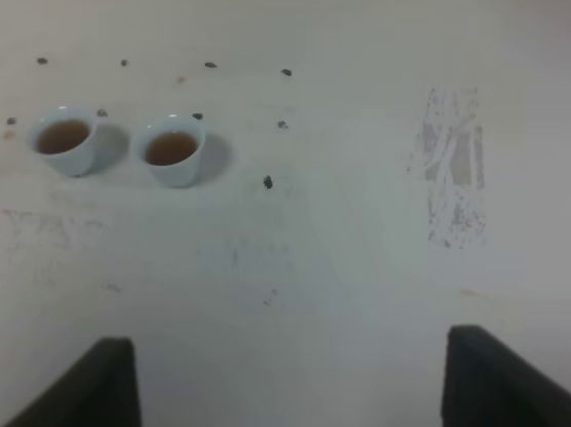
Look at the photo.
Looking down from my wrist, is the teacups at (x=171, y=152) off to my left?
Yes.

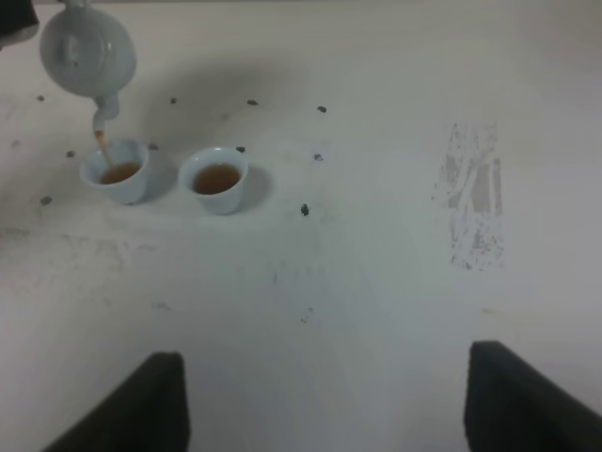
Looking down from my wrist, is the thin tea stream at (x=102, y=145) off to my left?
Yes.

